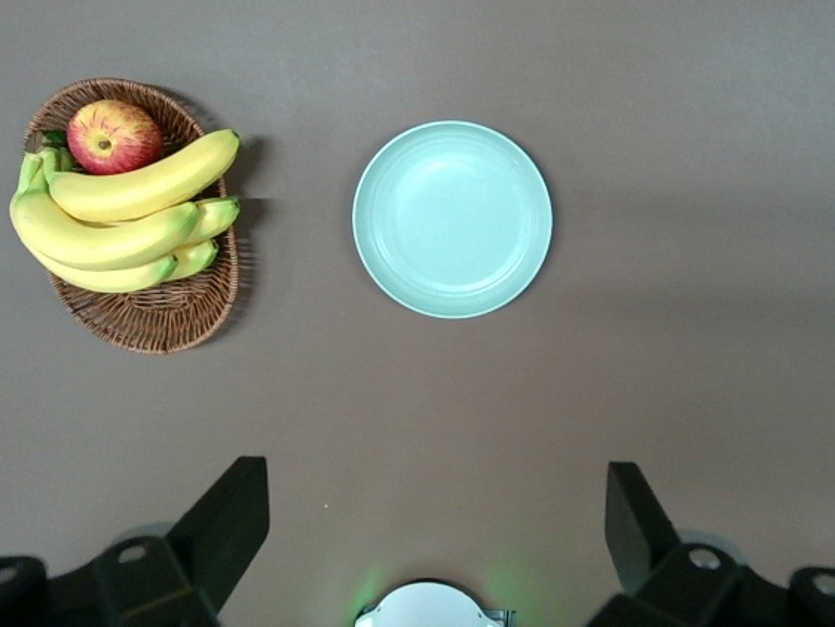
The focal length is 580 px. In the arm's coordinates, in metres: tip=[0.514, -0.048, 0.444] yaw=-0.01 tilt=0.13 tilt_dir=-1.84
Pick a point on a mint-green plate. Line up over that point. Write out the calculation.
Mint-green plate: pixel (450, 199)
Where the gripper would land: (478, 245)
Offset right in the picture ≈ -0.027 m
Offset up in the picture ≈ 0.048 m
Picture right, in the arm's axes = (cos(yaw), sin(yaw)) = (cos(-0.01), sin(-0.01)) = (1.000, -0.010)
Picture up, in the arm's axes = (-sin(yaw), cos(yaw)) = (0.010, 1.000)
Move = offset right × picture right + offset up × picture up = -0.027 × (1.000, -0.010) + 0.048 × (0.010, 1.000) = (-0.027, 0.048) m
Goal = tip + move = (0.514, -0.048) + (-0.027, 0.048) = (0.487, 0.000) m
Length of the move = √((-0.027)² + 0.048²) = 0.055 m
Lined up to begin with (within 0.02 m)? 0.055 ≥ 0.02, so no
